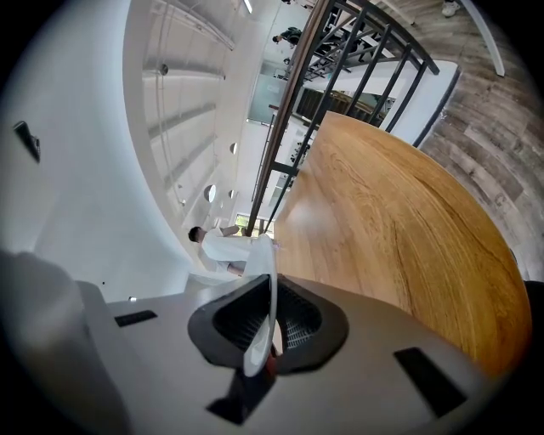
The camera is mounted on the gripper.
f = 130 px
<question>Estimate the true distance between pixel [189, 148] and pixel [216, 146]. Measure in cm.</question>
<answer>159.6 centimetres</answer>
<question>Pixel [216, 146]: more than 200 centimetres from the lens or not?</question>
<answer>yep</answer>
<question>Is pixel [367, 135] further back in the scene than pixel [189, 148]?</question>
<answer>nope</answer>
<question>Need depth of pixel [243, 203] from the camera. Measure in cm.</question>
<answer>695.2 centimetres</answer>
